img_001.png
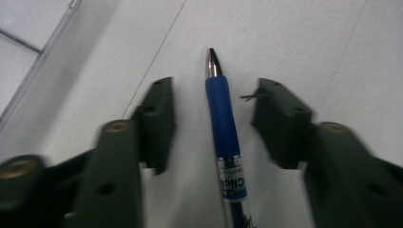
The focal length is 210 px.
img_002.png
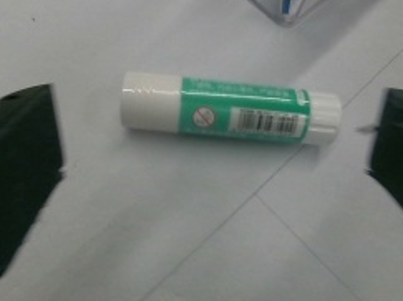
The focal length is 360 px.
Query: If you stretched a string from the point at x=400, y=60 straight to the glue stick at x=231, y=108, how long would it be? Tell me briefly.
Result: Roughly 115 mm.
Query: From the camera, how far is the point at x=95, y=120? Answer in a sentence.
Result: I'd estimate 171 mm.
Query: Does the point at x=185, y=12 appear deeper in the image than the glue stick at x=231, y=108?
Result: yes
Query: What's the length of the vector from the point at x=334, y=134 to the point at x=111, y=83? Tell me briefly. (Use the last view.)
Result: Roughly 109 mm in a straight line.
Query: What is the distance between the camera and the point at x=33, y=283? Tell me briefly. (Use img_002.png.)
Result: 143 mm or so.
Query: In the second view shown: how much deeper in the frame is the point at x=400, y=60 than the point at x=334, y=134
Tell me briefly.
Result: 43 mm.
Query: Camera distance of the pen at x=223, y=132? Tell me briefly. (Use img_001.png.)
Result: Somewhere near 98 mm.
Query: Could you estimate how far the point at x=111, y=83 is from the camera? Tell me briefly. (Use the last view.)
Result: Close to 179 mm.
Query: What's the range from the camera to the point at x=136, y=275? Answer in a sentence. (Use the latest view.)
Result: It's 148 mm away.
